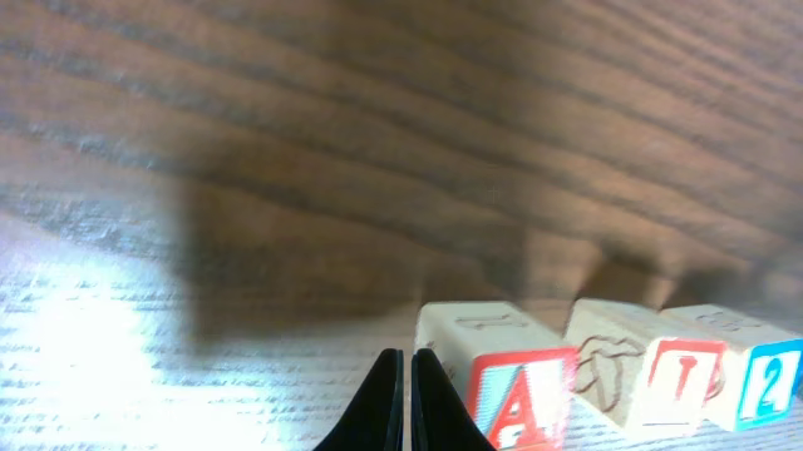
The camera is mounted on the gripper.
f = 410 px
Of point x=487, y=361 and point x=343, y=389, point x=343, y=389 is lower.
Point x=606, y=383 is 0.8 inches above the table.
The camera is 3.9 inches above the table.
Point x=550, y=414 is 1.2 inches above the table.
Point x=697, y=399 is 1.2 inches above the table.
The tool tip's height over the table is 0.7 inches.
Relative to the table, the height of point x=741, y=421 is 1.2 inches.
